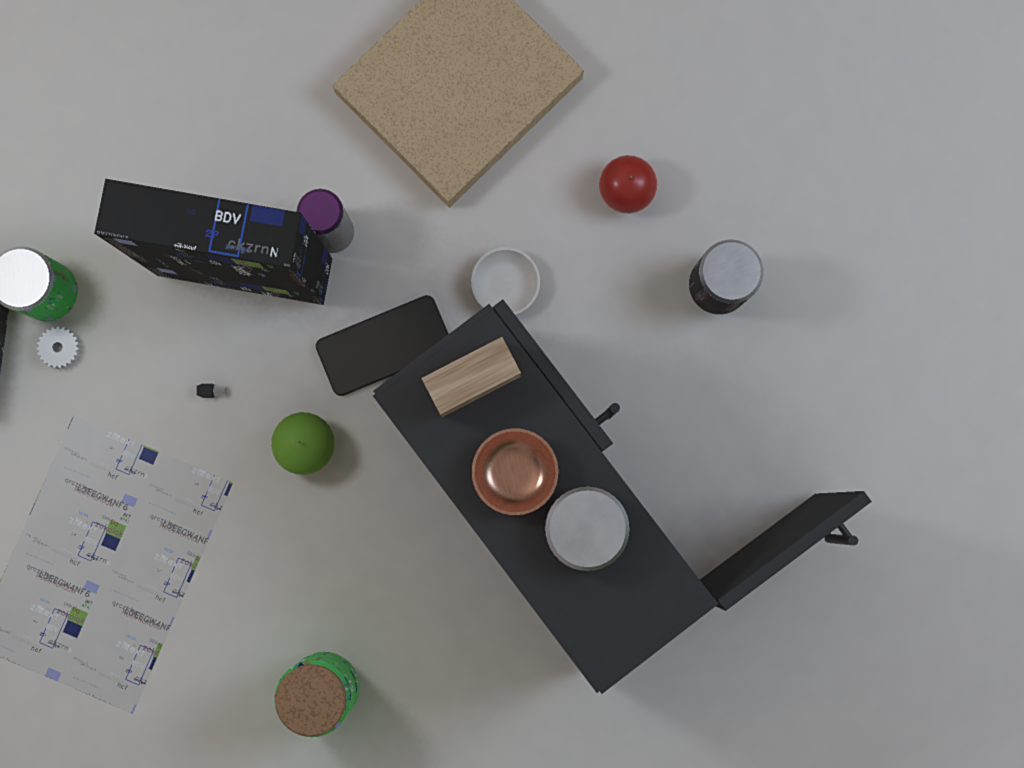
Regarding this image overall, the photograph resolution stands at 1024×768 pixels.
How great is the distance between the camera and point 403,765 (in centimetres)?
182.1

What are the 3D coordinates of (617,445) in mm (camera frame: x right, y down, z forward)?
(127, 74, 1853)

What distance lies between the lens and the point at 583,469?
5.228 ft

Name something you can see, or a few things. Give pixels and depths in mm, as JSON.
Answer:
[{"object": "bowl", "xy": [515, 471], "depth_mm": 1589}, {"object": "jar", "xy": [317, 694], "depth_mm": 1695}]

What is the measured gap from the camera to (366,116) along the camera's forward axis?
6.051 ft

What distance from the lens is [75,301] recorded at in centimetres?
185.9

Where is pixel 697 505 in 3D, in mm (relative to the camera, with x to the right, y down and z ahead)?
(223, 146, 1847)

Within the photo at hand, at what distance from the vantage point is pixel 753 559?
168.1 centimetres

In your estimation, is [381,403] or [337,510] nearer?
[381,403]

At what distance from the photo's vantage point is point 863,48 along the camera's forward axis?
74.56 inches

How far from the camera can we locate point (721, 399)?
185.8 centimetres

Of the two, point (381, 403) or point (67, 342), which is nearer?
point (381, 403)

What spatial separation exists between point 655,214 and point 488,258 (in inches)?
8.35

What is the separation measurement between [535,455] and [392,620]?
14.29 inches

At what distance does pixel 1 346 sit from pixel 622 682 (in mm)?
847

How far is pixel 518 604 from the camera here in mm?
1837

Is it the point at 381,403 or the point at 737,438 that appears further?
the point at 737,438

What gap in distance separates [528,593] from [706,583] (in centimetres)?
27.3
